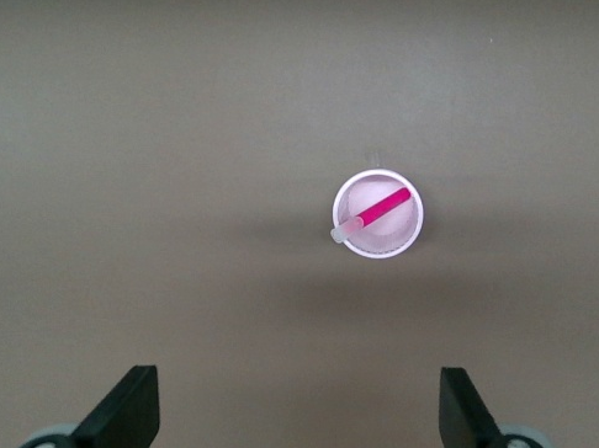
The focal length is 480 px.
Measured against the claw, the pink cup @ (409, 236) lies right.
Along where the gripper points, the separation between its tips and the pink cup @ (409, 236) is 33.0 centimeters.
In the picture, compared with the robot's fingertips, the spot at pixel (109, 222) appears higher.
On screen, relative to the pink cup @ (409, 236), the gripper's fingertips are lower.
